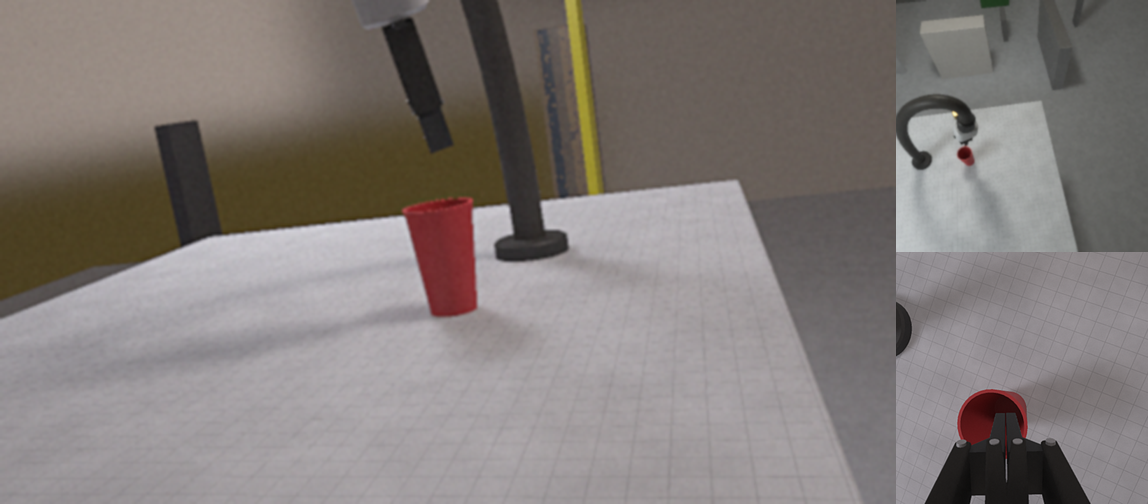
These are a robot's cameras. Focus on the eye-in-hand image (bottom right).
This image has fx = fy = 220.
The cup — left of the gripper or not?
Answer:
yep
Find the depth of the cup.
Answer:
27.2 cm
